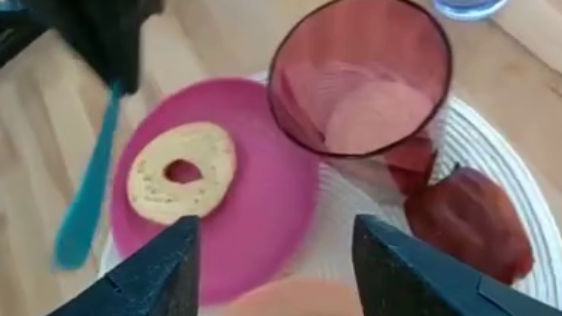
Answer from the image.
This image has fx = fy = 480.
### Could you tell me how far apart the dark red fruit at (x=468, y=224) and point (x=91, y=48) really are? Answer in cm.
Best guess: 22.5 centimeters.

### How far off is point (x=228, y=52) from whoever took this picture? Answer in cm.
Estimated at 47.5 centimeters.

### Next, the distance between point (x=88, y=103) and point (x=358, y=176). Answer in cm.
It comes to 36.6 centimeters.

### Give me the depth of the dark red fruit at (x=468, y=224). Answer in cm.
It's about 28.9 centimeters away.

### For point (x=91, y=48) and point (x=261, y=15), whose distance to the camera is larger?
Point (x=261, y=15) is further.

